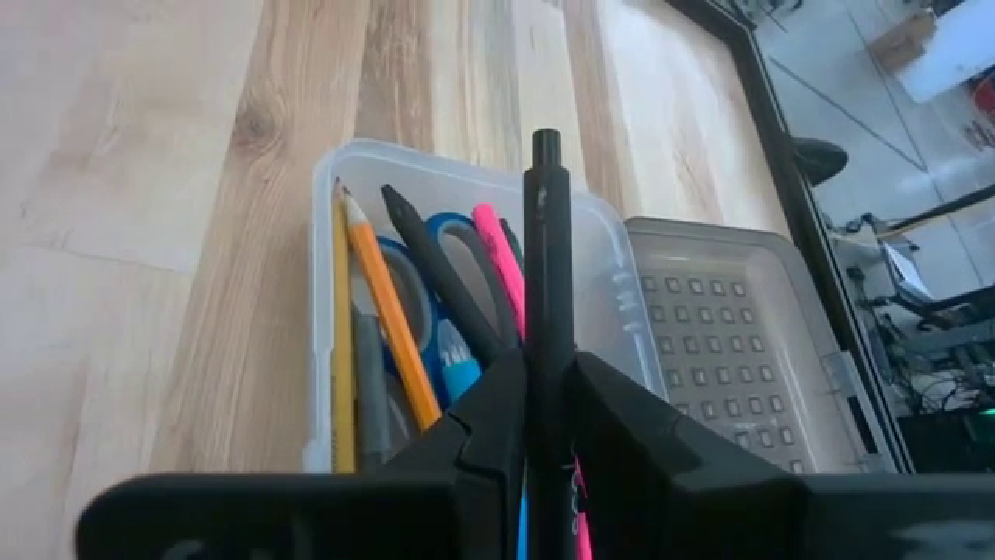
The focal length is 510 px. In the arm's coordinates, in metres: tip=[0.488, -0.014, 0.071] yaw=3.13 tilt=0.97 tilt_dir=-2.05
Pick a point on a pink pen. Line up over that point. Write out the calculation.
Pink pen: pixel (496, 255)
Going straight down, the gripper lands at: (395, 431)
Offset right in the picture: about 0.025 m
Offset up in the picture: about 0.065 m
Picture right, in the arm's axes = (cos(yaw), sin(yaw)) = (cos(3.13), sin(3.13)) = (-1.000, 0.012)
Picture up, in the arm's axes = (-sin(yaw), cos(yaw)) = (-0.012, -1.000)
Move = offset right * picture right + offset up * picture up = 0.025 * (-1.000, 0.012) + 0.065 * (-0.012, -1.000) = (-0.026, -0.065) m
New position = tip + move = (0.488, -0.014) + (-0.026, -0.065) = (0.462, -0.079) m
Distance to move = sqrt((-0.026)^2 + (-0.065)^2) = 0.070 m
Lined up before the move (within 0.02 m)? 0.070 >= 0.02, so no
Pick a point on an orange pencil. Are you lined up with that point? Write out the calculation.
Orange pencil: pixel (394, 325)
Going straight down, the gripper lands at: (395, 431)
Offset right in the picture: about -0.016 m
Offset up in the picture: about 0.024 m
Picture right, in the arm's axes = (cos(yaw), sin(yaw)) = (cos(3.13), sin(3.13)) = (-1.000, 0.012)
Picture up, in the arm's axes = (-sin(yaw), cos(yaw)) = (-0.012, -1.000)
Move = offset right * picture right + offset up * picture up = -0.016 * (-1.000, 0.012) + 0.024 * (-0.012, -1.000) = (0.016, -0.024) m
New position = tip + move = (0.488, -0.014) + (0.016, -0.024) = (0.504, -0.038) m
Distance to move = sqrt(0.016^2 + (-0.024)^2) = 0.029 m
Lined up (within 0.02 m)? 0.029 >= 0.02, so no
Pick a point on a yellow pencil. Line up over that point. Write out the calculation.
Yellow pencil: pixel (344, 318)
Going straight down, the gripper lands at: (395, 431)
Offset right in the picture: about -0.031 m
Offset up in the picture: about 0.024 m
Picture right, in the arm's axes = (cos(yaw), sin(yaw)) = (cos(3.13), sin(3.13)) = (-1.000, 0.012)
Picture up, in the arm's axes = (-sin(yaw), cos(yaw)) = (-0.012, -1.000)
Move = offset right * picture right + offset up * picture up = -0.031 * (-1.000, 0.012) + 0.024 * (-0.012, -1.000) = (0.031, -0.024) m
New position = tip + move = (0.488, -0.014) + (0.031, -0.024) = (0.519, -0.038) m
Distance to move = sqrt(0.031^2 + (-0.024)^2) = 0.039 m
Lined up before the move (within 0.02 m)? 0.039 >= 0.02, so no
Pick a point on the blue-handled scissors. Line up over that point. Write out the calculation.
Blue-handled scissors: pixel (495, 287)
Going straight down, the gripper lands at: (395, 431)
Offset right in the picture: about 0.025 m
Offset up in the picture: about 0.052 m
Picture right, in the arm's axes = (cos(yaw), sin(yaw)) = (cos(3.13), sin(3.13)) = (-1.000, 0.012)
Picture up, in the arm's axes = (-sin(yaw), cos(yaw)) = (-0.012, -1.000)
Move = offset right * picture right + offset up * picture up = 0.025 * (-1.000, 0.012) + 0.052 * (-0.012, -1.000) = (-0.026, -0.052) m
New position = tip + move = (0.488, -0.014) + (-0.026, -0.052) = (0.462, -0.066) m
Distance to move = sqrt((-0.026)^2 + (-0.052)^2) = 0.058 m
Lined up before the move (within 0.02 m)? 0.058 >= 0.02, so no
